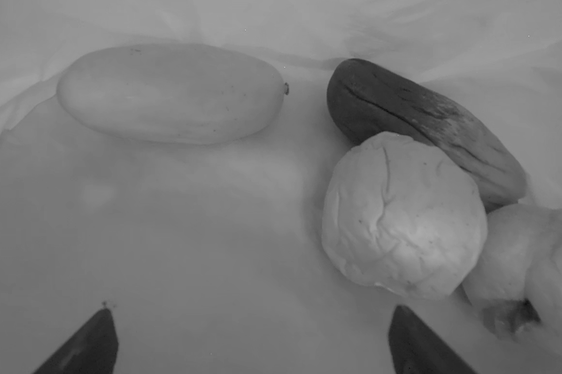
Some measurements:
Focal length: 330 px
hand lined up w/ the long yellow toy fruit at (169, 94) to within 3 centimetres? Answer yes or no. no
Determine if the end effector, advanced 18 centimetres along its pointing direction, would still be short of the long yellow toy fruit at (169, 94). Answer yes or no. no
